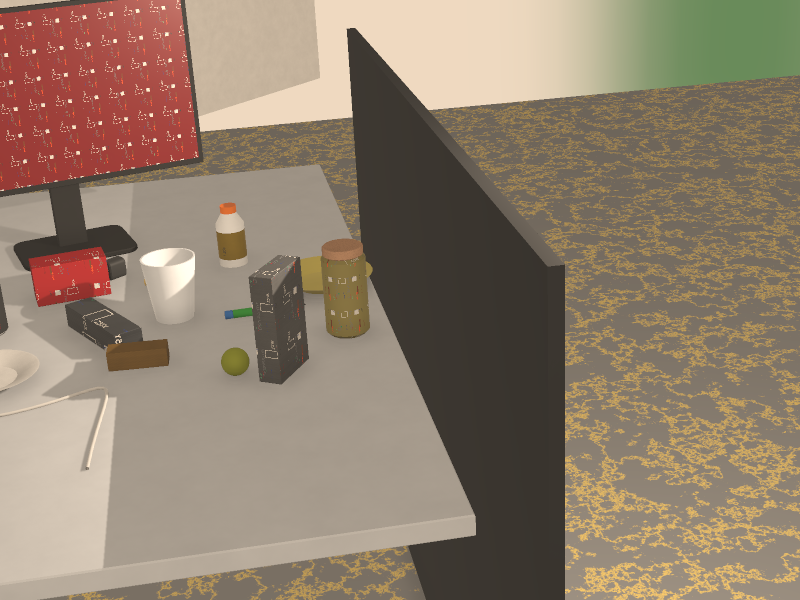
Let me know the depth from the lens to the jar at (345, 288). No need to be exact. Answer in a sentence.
From the look of it, the jar at (345, 288) is 1.9 meters from the camera.
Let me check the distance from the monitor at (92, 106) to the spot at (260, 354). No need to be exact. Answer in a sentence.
Between the monitor at (92, 106) and the spot at (260, 354), the distance is 0.8 meters.
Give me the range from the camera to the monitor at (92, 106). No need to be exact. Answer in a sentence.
In this image, the depth of the monitor at (92, 106) is roughly 2.3 meters.
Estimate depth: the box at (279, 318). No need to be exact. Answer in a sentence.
From where the picture was taken, the box at (279, 318) is about 1.8 meters away.
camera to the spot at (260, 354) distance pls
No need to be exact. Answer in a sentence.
From the viewpoint of this photo, the spot at (260, 354) is 1.8 meters away.
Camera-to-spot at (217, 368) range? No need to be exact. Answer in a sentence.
Seen from the camera, the spot at (217, 368) lies at a depth of 1.9 meters.
